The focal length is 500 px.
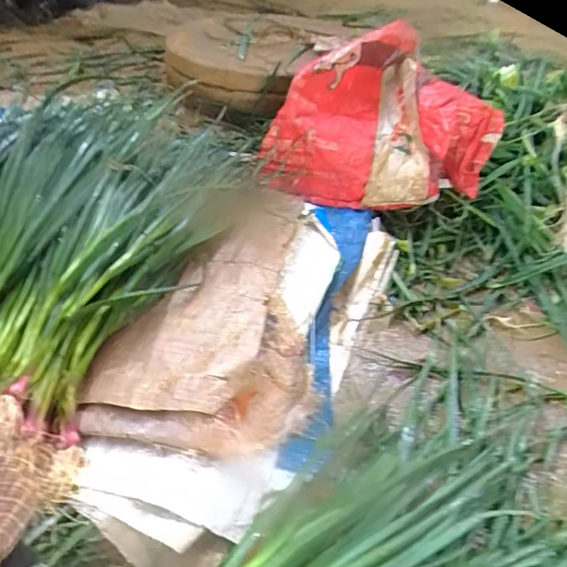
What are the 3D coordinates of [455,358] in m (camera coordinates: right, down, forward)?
(0.244, 0.106, 0.702)

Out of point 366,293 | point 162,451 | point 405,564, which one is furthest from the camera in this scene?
point 366,293

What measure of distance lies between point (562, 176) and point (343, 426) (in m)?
0.53

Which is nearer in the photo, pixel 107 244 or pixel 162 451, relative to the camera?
pixel 162 451

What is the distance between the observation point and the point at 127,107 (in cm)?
89.0

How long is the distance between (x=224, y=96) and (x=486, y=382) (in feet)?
2.65

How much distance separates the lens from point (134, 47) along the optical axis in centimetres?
144.5

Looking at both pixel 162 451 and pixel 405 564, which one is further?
pixel 162 451

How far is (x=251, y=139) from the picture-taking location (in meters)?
1.01

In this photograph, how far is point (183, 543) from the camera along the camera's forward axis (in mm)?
498

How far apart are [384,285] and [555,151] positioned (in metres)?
0.36

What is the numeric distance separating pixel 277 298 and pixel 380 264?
218 mm

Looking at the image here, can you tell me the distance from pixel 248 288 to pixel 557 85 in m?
0.71

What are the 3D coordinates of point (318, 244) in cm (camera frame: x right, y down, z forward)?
(5.7, -6.3, 81.0)

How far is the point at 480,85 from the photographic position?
95.6 cm

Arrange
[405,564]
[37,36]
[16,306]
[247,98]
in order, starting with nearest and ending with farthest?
1. [405,564]
2. [16,306]
3. [247,98]
4. [37,36]

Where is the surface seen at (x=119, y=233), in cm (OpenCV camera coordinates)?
(-21.6, -6.7, 65.6)

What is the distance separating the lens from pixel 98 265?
0.62 meters

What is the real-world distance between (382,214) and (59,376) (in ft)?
1.90

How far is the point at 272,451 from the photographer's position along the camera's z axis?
578mm

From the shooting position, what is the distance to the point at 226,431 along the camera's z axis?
542 mm

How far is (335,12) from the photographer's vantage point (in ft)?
5.05
